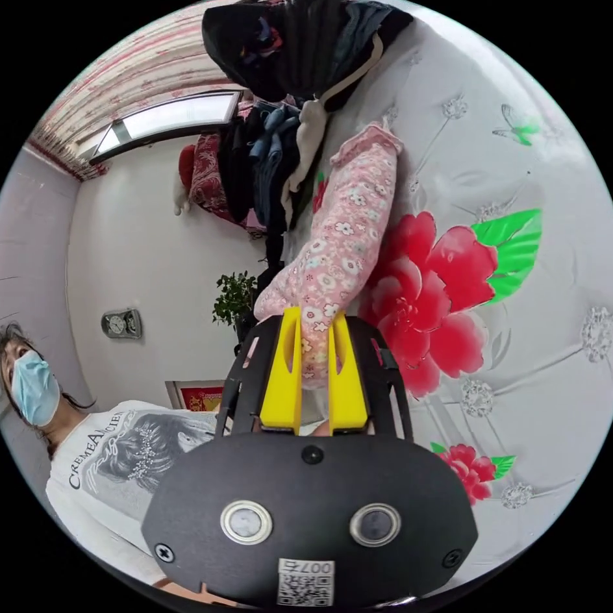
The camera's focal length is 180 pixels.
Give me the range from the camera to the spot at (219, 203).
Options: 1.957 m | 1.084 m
1.084 m
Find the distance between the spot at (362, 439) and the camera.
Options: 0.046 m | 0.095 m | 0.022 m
0.046 m
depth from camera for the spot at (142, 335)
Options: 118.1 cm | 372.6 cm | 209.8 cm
118.1 cm
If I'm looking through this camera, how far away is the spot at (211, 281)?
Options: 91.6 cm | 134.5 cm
134.5 cm
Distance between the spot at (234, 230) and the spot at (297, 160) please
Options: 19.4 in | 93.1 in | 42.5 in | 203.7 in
42.5 in
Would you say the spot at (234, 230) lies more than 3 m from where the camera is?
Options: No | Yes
No
